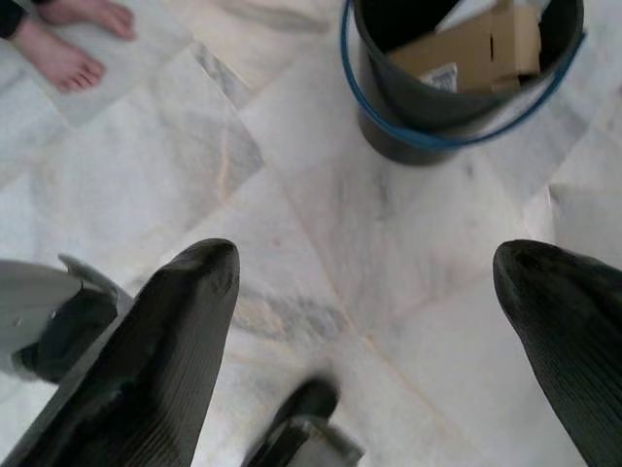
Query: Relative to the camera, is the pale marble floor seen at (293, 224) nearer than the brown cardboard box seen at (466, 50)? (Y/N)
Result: N
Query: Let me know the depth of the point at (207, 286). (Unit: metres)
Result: Somewhere near 0.076m.
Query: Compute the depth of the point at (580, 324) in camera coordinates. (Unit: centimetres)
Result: The camera is 6.8cm from the point at (580, 324).
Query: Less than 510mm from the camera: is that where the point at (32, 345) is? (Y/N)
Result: Y
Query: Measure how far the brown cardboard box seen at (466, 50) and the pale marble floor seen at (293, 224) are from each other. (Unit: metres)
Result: My estimate is 0.399m.
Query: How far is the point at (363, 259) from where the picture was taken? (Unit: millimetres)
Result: Looks like 709mm.
